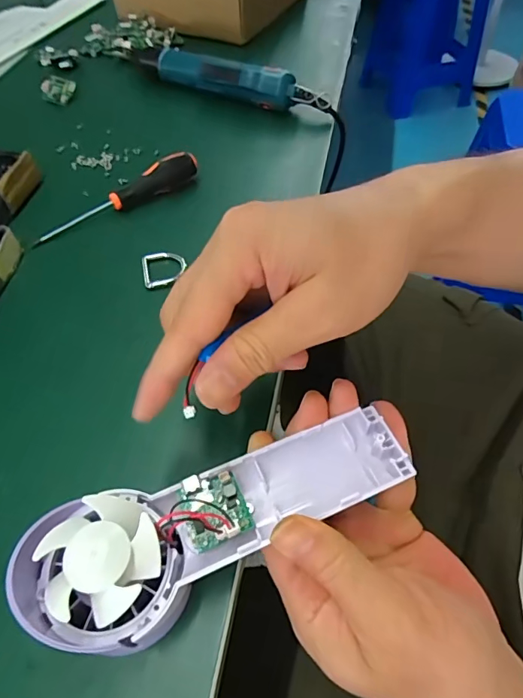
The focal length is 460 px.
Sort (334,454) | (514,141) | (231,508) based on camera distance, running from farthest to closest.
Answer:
(514,141)
(334,454)
(231,508)

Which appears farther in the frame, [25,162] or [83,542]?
[25,162]

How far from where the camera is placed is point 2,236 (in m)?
0.339

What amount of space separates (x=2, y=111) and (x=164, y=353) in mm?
423

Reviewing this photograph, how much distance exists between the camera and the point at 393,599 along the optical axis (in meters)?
0.188

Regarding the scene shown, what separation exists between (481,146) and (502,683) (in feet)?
3.752

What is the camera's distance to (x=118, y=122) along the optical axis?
0.457 metres

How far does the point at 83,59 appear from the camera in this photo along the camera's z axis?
1.820ft

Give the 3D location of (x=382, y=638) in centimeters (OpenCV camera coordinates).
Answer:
(4.8, 11.5, 18.1)

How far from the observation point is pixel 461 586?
0.753ft

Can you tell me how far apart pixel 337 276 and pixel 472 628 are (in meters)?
0.160

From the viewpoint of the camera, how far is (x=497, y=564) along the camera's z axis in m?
0.318

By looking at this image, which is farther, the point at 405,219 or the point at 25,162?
the point at 25,162

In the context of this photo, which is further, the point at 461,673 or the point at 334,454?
the point at 334,454

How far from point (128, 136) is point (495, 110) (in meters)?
0.969

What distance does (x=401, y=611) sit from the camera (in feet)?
0.608

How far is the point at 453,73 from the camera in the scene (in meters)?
2.016

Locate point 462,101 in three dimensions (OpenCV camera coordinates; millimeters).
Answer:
(905, -1115, 2058)

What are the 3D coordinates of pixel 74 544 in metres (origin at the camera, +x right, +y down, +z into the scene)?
(-0.074, 0.077, 0.182)

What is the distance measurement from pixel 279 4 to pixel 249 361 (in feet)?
2.178

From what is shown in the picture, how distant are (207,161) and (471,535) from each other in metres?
0.386

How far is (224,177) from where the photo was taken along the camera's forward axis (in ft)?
1.390

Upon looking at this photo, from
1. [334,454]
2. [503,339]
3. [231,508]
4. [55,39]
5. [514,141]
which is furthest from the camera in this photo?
[514,141]
